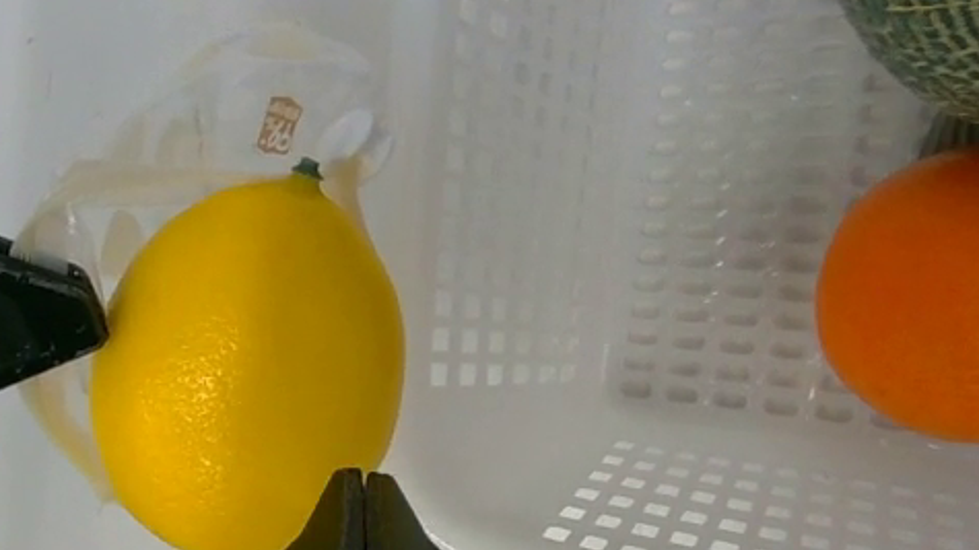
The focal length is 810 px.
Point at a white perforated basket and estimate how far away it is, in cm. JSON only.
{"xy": [650, 120], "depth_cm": 28.4}
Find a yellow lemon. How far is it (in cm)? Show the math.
Location: (248, 365)
Endpoints: (111, 484), (376, 254)
Size in the image = √((376 - 111)² + (484 - 254)²) = 351 px
True size ≈ 7.2 cm
Distance from the camera = focal length × true size / size in the image = 810 × 7.2 / 351 = 16.6 cm
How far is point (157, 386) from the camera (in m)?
0.155
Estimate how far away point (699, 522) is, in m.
0.228
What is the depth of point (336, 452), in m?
0.164
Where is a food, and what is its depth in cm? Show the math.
Location: (922, 279)
Endpoints: (920, 163), (920, 431)
Size in the image = 431 - 163 = 268 px
True size ≈ 6.7 cm
Distance from the camera = focal length × true size / size in the image = 810 × 6.7 / 268 = 20.2 cm
